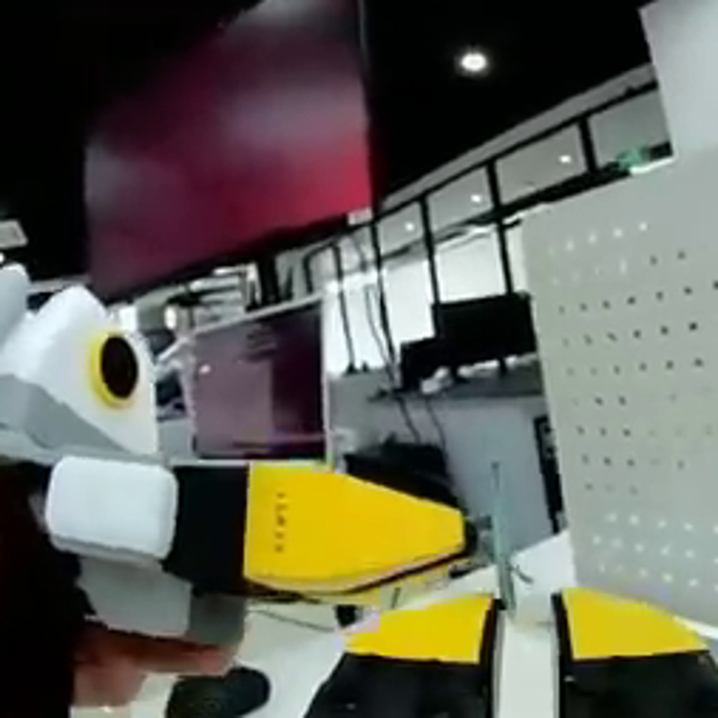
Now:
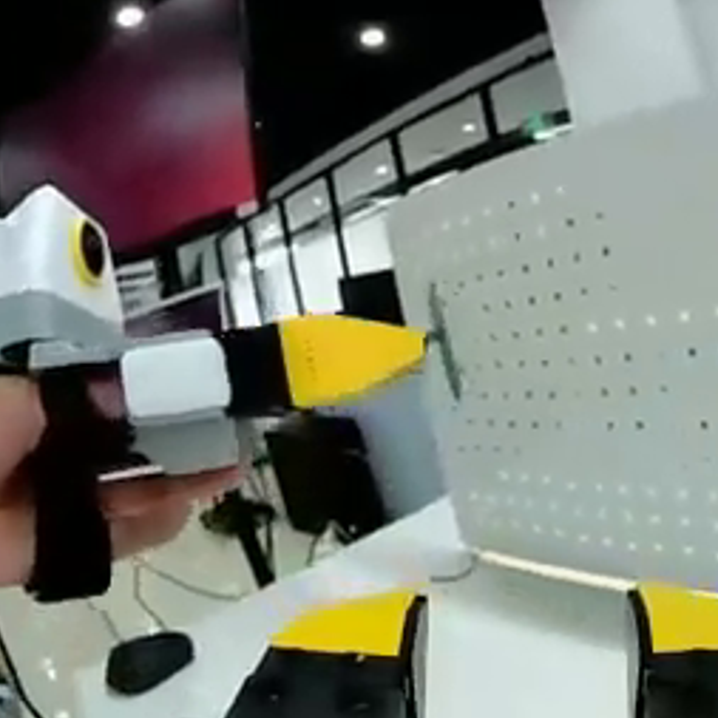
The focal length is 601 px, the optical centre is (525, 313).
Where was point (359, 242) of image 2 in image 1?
[450, 269]
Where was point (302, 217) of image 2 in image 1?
[393, 241]
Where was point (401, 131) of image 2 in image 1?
[498, 160]
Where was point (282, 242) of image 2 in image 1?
[372, 266]
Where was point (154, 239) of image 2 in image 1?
[255, 244]
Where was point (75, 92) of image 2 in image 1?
[173, 89]
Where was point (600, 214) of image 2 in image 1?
out of view
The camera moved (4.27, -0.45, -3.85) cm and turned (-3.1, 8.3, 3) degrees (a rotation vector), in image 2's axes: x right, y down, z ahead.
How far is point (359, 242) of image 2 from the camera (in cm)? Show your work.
In image 1: (450, 269)
Lens distortion: small
Corrected for the turn = (450, 269) rotated by (3.1, -8.3, -3) degrees = (355, 241)
Disparity in x = 355 - 359 = -4 px, too small to triangulate
Depth ≈ 533.0 cm
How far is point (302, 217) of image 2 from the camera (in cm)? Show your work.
In image 1: (393, 241)
Lens distortion: too large to triangulate
Depth ≈ 578.2 cm
